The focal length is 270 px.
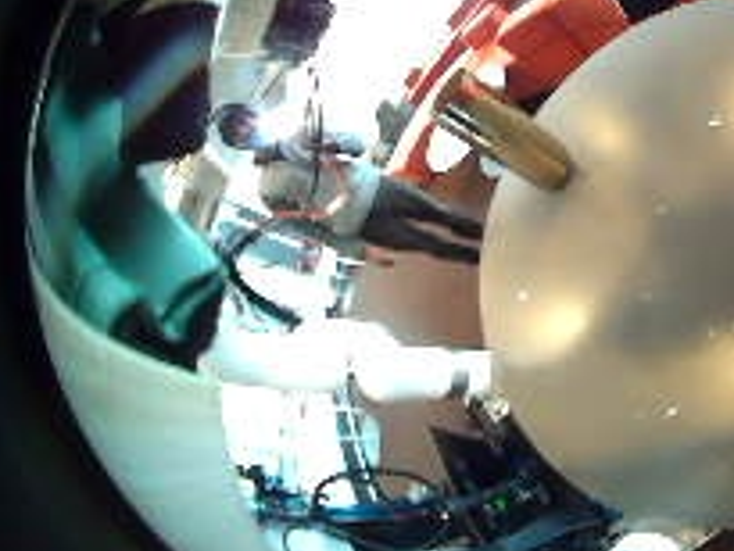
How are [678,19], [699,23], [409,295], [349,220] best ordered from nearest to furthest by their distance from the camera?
[699,23]
[678,19]
[349,220]
[409,295]

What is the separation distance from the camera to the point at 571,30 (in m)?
0.718

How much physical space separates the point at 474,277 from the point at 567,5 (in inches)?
70.84

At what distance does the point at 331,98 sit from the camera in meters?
4.437

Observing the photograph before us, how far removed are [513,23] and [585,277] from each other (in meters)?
1.677

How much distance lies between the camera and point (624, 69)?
23.0cm

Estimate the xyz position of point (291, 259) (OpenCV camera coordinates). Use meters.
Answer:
(-1.314, -0.234, 5.068)

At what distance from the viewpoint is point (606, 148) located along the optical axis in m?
0.282

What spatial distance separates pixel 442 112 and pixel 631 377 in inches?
18.10

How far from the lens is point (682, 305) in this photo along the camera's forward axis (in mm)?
170

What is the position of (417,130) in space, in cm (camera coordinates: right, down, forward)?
(44.1, -155.0, 267.0)

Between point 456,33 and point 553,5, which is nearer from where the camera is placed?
point 553,5

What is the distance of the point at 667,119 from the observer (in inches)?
6.56

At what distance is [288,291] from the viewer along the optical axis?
481.7 centimetres

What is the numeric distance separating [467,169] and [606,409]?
2.398 metres

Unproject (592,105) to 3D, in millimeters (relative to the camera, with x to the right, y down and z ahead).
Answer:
(403, -319, 310)

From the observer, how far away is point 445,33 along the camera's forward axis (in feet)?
11.224

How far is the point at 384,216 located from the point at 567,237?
120.4cm

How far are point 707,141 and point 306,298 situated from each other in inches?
200.27

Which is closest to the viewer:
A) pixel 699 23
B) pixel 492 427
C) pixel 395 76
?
pixel 699 23

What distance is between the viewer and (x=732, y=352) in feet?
0.348

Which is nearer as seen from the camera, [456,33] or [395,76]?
[456,33]
